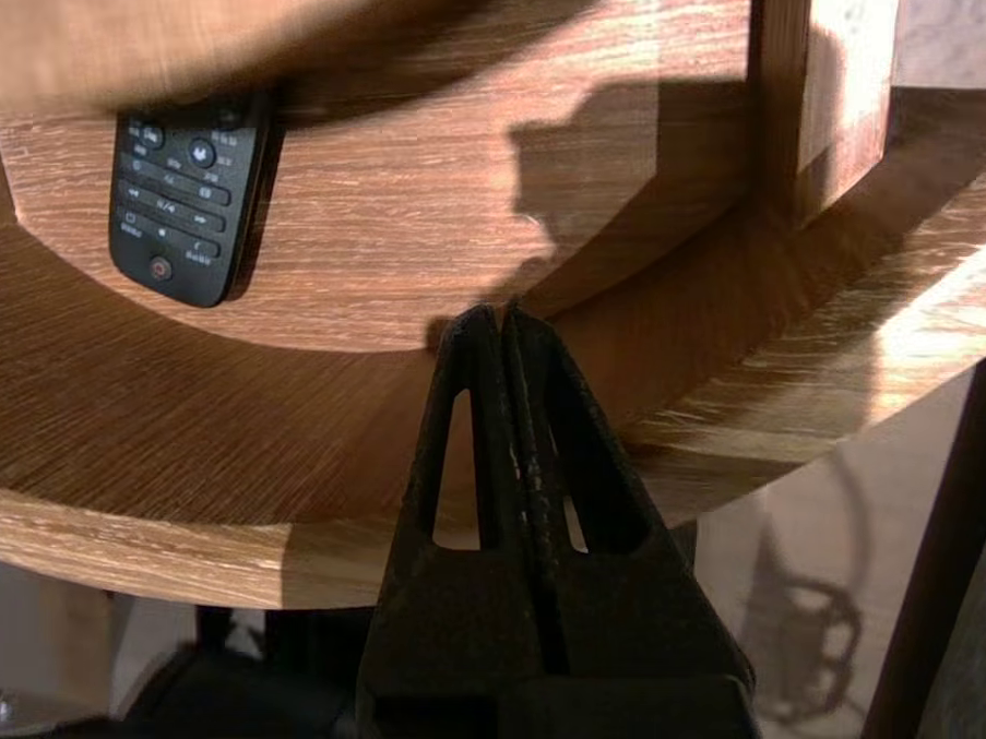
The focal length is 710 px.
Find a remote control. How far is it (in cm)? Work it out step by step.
Location: (186, 173)
Edges: (170, 296), (196, 104)
Span in the image = sqrt((196 - 170)**2 + (296 - 104)**2) = 194 px
Physical span ~ 6.0 cm
Distance from the camera = focal length * physical span / span in the image = 710 * 6.0 / 194 = 22.0 cm
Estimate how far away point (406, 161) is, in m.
0.204
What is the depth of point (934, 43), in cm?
53.5
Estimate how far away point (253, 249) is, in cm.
22.8
